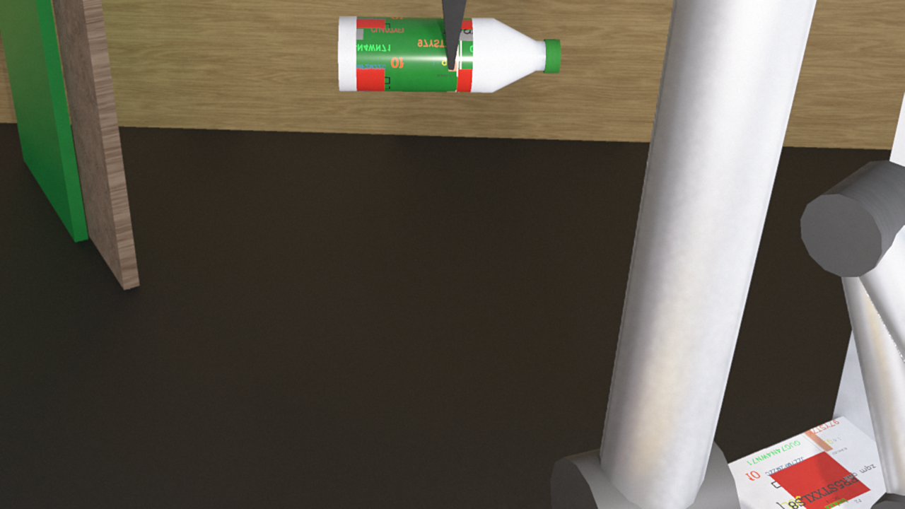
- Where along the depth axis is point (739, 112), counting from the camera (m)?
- 0.71 m
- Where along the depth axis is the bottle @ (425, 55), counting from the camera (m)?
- 1.14 m
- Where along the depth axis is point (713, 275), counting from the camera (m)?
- 0.77 m
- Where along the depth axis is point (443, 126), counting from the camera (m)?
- 3.81 m
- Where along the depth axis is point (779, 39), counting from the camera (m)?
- 0.68 m
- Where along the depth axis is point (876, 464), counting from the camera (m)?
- 1.29 m
